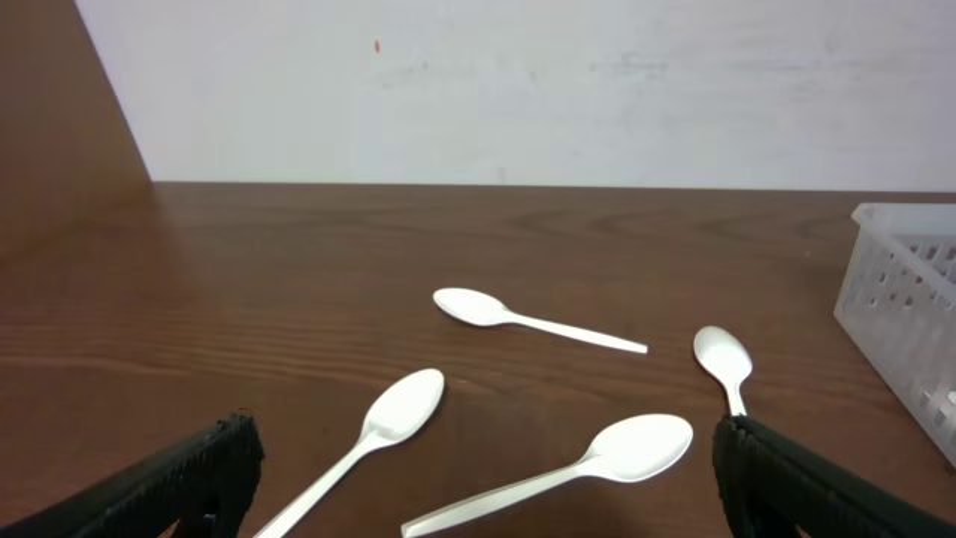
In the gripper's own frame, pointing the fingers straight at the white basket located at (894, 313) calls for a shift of 26.1 centimetres right and 8.6 centimetres down.
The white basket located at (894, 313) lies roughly 33.4 centimetres from the fingertips.
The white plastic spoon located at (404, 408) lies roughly 22.1 centimetres from the fingertips.
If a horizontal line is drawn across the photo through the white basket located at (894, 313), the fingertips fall below it.
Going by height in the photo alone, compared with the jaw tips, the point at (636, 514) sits lower.
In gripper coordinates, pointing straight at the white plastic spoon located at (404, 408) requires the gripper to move down.
